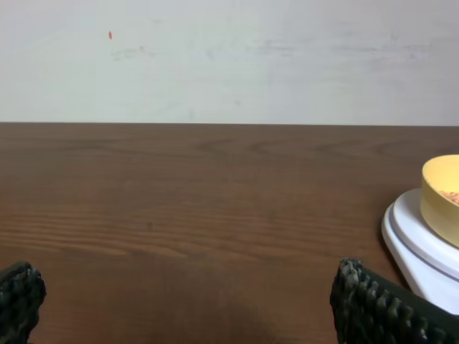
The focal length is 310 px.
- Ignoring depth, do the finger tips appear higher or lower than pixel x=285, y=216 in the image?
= lower
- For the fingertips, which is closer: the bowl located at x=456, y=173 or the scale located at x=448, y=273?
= scale
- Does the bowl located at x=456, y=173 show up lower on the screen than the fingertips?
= no
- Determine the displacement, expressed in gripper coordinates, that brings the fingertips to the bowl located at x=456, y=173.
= right: 0.273 m, down: 0.067 m, forward: 0.213 m
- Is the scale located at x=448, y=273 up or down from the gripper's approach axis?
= down
